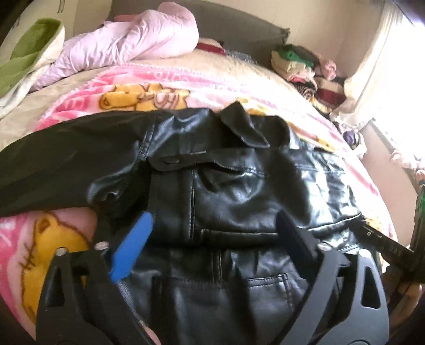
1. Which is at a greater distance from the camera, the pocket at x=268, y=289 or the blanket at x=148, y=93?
The blanket.
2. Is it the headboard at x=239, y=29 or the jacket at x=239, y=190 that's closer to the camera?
The jacket.
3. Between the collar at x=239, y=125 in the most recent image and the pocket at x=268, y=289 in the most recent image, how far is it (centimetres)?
25.4 cm.
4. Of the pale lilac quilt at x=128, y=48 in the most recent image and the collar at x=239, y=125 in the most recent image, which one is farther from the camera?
The pale lilac quilt.
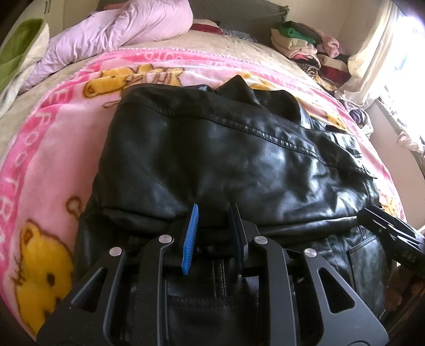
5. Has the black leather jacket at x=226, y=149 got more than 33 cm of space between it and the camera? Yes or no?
No.
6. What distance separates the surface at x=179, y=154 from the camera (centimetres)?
12.9 cm.
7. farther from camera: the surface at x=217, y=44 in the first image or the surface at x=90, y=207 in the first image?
The surface at x=217, y=44 in the first image.
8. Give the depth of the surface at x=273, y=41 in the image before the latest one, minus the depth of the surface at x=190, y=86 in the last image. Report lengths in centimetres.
112.6 cm.
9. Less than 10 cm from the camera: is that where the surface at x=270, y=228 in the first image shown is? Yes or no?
No.
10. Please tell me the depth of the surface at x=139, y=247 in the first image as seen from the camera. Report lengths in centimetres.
8.4 cm.
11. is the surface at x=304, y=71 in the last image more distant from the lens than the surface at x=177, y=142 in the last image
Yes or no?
Yes.
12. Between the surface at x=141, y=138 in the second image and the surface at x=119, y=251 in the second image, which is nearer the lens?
The surface at x=119, y=251 in the second image.
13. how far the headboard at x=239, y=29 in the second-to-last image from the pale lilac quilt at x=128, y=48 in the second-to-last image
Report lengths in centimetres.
145.9 cm.
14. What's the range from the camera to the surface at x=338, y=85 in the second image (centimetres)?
118.4 cm.
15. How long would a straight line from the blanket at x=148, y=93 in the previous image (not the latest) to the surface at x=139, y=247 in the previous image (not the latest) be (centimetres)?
32.1 cm.
